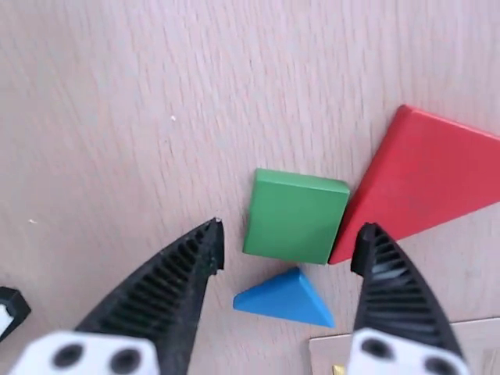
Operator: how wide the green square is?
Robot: Approx. 3.6 cm
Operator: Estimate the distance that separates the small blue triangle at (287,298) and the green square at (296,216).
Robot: Approx. 4.2 cm
